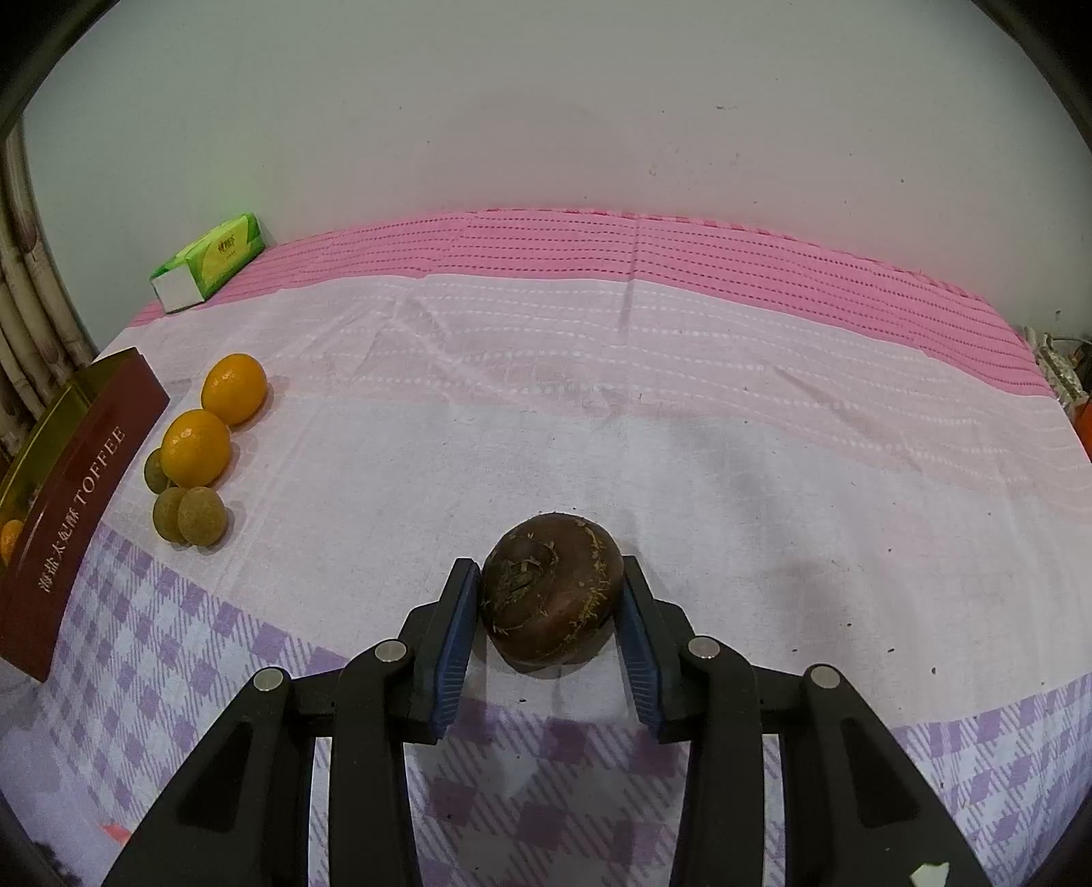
(1) Using column numbers that increase to the right, is the column of the orange at (233, 392) the smaller number compared with the dark brown fruit at (551, 580)?
Solution: Yes
(2) A caption banner slides in from one edge of the photo. From which edge, bottom or top, must it come to cover the dark brown fruit at (551, 580) before the orange at (233, 392)?
Solution: Bottom
(3) Zoomed in at the top of this image and scrolling down, which of the dark brown fruit at (551, 580) or the orange at (233, 392) comes into view first?
Solution: The orange
(4) Suppose I flip the picture like a mirror. Where does the orange at (233, 392) land relative to the dark brown fruit at (551, 580): right or left?
Solution: Right
